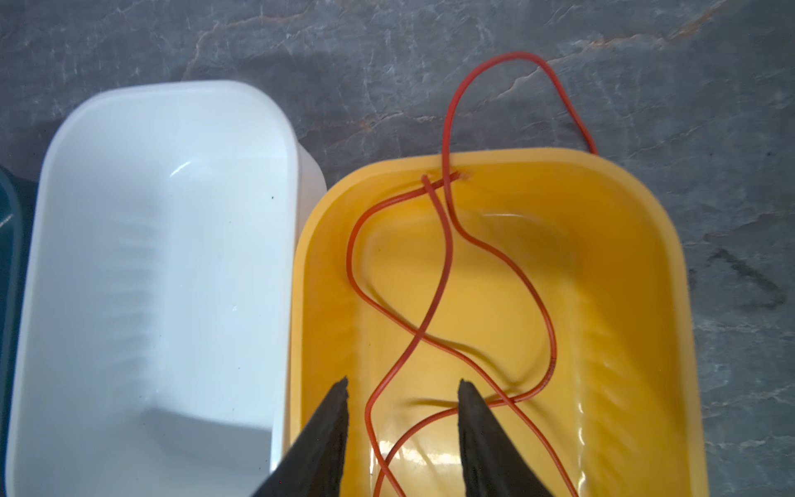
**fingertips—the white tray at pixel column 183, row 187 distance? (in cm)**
Estimated at 22.7 cm.

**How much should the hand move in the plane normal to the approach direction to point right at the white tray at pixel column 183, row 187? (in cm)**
To line the gripper up with the white tray at pixel column 183, row 187 in its own frame, it should move 16.8 cm to the left and 2.3 cm up.

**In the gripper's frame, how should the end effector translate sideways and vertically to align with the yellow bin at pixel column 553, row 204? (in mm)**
Move the gripper 84 mm to the right and 35 mm up.

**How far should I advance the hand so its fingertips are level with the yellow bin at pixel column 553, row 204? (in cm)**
Looks like 8.0 cm.

